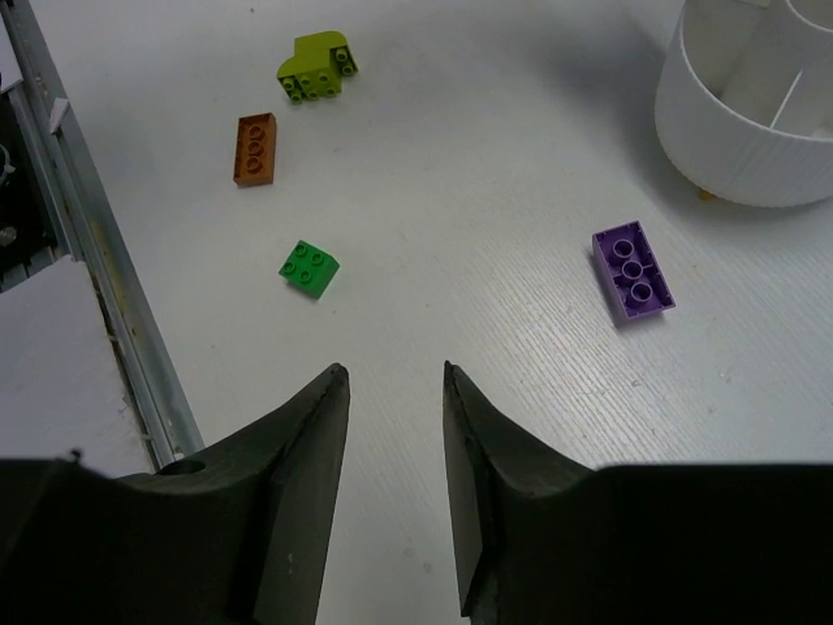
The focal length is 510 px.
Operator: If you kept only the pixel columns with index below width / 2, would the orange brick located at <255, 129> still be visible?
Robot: yes
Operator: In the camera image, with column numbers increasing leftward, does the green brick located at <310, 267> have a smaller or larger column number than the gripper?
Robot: larger
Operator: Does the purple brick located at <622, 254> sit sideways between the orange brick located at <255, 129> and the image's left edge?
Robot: no
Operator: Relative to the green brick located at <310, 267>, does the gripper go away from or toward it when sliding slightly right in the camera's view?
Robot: away from
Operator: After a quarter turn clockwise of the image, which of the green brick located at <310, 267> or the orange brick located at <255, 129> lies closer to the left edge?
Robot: the green brick
